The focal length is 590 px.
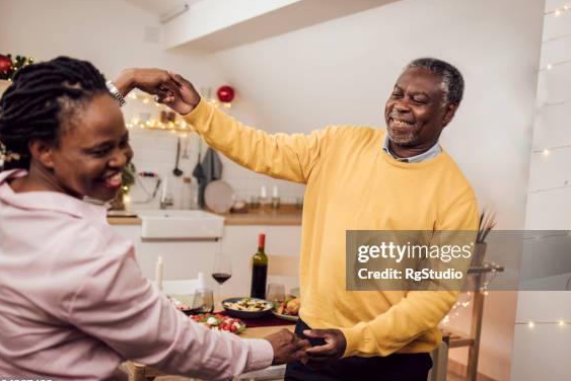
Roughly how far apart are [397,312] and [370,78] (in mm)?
2243

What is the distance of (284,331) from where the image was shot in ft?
4.52

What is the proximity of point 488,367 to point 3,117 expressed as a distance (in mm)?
3748

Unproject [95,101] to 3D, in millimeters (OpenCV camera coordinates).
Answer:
(-318, -149, 995)

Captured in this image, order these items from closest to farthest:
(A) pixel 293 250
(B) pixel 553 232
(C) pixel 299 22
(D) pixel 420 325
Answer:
(D) pixel 420 325, (B) pixel 553 232, (C) pixel 299 22, (A) pixel 293 250

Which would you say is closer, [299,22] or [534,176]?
[534,176]

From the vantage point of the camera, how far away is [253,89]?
16.3 ft

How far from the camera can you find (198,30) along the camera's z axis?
14.2 ft

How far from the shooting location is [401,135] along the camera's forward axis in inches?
65.8

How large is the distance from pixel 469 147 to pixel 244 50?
1.90 meters

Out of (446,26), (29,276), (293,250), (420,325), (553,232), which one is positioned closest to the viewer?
(29,276)

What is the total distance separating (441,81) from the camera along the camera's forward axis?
167 cm

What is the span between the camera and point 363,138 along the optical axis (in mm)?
1795

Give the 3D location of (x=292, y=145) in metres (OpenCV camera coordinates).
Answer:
(0.02, -0.14, 1.80)

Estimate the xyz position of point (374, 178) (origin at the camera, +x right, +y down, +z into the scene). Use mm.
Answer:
(253, -33, 1679)

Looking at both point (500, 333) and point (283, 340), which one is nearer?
point (283, 340)

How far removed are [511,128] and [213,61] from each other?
9.43ft

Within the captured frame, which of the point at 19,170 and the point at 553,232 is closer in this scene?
the point at 19,170

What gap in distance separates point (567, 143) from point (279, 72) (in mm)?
2419

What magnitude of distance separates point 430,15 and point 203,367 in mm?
2246

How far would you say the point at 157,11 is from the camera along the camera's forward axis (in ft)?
16.4

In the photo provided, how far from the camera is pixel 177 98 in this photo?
168 centimetres

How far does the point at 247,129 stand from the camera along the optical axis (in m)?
1.77
